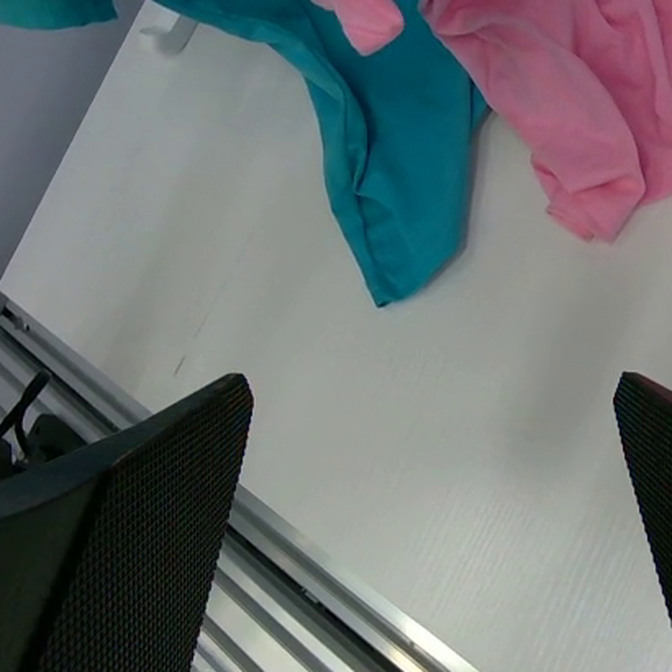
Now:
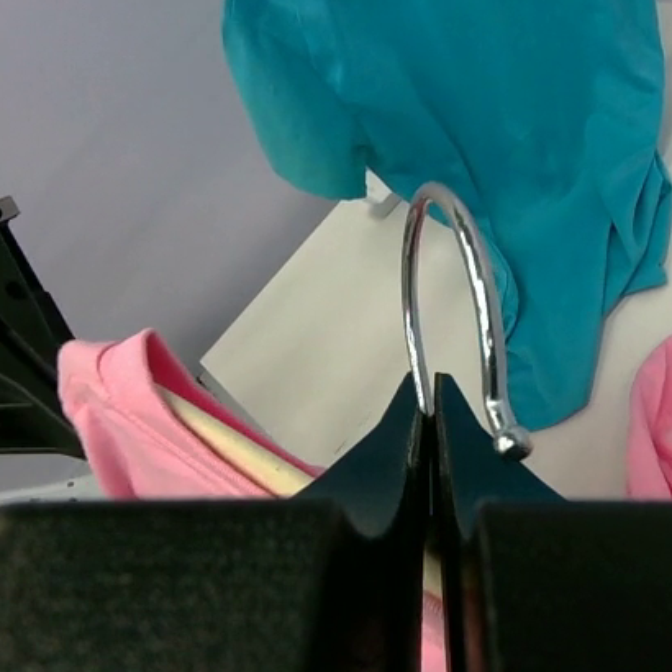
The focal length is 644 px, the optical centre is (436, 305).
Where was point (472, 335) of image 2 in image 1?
[317, 184]
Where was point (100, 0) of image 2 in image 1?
out of view
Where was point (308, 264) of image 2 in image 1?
[103, 133]
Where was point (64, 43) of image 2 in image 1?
out of view
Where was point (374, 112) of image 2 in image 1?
out of view
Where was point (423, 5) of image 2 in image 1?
out of view
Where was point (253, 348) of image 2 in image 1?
[58, 256]
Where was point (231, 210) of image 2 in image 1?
out of view
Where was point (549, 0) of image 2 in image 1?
out of view
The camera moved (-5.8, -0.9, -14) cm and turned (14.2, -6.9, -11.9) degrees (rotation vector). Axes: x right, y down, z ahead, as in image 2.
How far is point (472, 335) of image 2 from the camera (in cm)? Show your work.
Same point in image 1: (317, 184)
Lens distortion: small
Without the rotation = (317, 184) rotated by (-14.2, 6.9, 11.9) degrees = (407, 331)
Shift in x = 407 − 472 = -65 px
Pixels from centre = 407 − 436 = -29 px
Depth = (focal length × move right − pixels from centre × move ahead) / shift = (644 × (-5.8) − (-29) × (-14)) / (-65) = (-3735.2 − 406) / (-65) = -4141.2 / (-65) = 63.7 cm
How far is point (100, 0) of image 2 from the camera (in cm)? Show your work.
Same point in image 1: out of view, so can't triangulate
Estimated depth ≈ 63.2 cm
